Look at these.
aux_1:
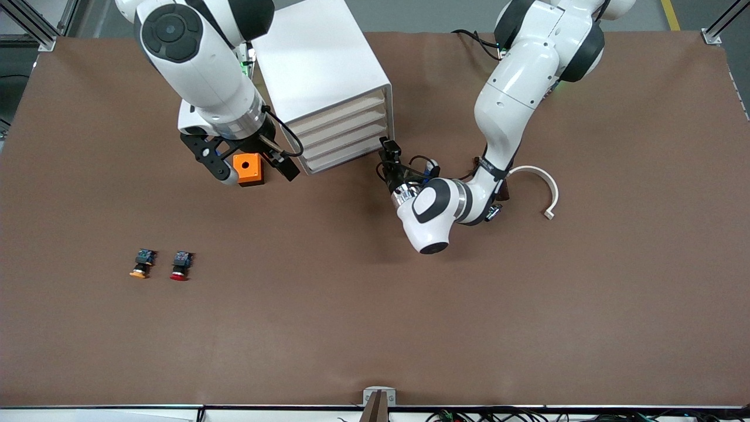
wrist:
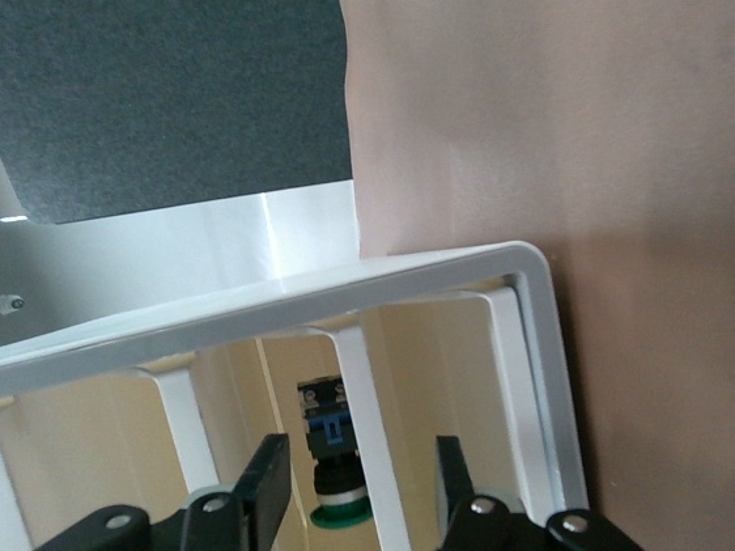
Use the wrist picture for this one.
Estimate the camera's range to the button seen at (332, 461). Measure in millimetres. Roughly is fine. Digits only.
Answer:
274
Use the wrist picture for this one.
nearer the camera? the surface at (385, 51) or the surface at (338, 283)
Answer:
surface at (338, 283)
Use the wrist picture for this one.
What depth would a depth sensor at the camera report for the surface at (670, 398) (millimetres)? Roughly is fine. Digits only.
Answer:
161
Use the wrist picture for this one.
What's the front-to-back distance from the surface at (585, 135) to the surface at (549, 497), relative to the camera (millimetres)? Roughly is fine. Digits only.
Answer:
33
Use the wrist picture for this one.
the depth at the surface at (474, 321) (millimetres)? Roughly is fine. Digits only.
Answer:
223
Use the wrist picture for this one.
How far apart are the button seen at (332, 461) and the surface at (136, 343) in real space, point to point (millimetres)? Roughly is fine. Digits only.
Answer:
134
